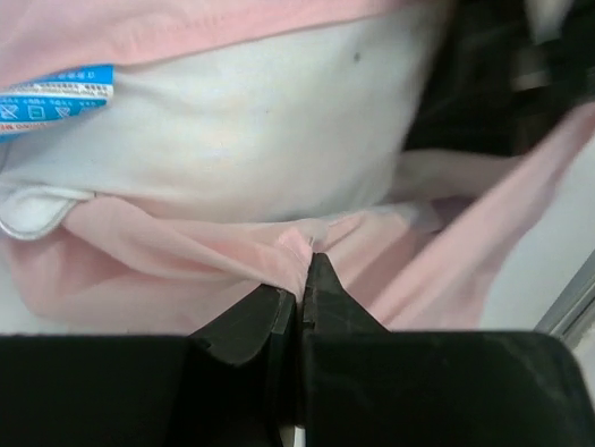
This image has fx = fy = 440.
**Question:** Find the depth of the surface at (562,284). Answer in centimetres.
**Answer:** 38.9cm.

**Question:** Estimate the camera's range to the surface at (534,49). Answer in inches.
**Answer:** 7.0in.

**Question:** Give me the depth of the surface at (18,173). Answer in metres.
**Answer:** 0.189m.

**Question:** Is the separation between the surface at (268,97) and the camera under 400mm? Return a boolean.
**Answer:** True

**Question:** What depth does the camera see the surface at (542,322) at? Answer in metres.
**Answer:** 0.388m.

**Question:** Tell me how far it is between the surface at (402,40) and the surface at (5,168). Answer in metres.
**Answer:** 0.191m.

